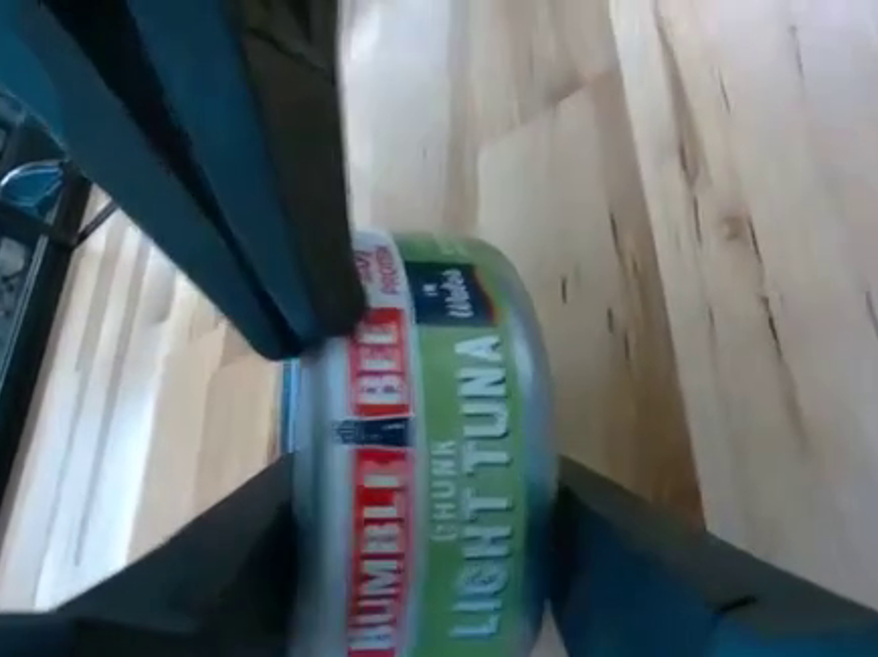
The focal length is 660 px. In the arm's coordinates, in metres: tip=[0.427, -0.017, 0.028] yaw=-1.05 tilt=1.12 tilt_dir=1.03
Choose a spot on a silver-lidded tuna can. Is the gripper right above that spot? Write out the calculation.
Silver-lidded tuna can: pixel (419, 401)
Where the gripper would land: (550, 531)
Offset right in the picture ~ 0.019 m, after correcting for the viewing angle (in raw pixels, the point is left of the landing spot)
Offset up in the picture ~ -0.002 m
Picture right, in the arm's axes = (cos(yaw), sin(yaw)) = (cos(-1.05), sin(-1.05)) = (0.498, -0.867)
Picture up, in the arm's axes = (-sin(yaw), cos(yaw)) = (0.867, 0.498)
Move = offset right * picture right + offset up * picture up = 0.019 * (0.498, -0.867) + (-0.002) * (0.867, 0.498) = (0.008, -0.017) m
New position = tip + move = (0.427, -0.017) + (0.008, -0.017) = (0.435, -0.034) m
Distance to move = sqrt(0.008**2 + (-0.017)**2) = 0.019 m
Lined up (within 0.02 m)? 0.019 < 0.02, so yes
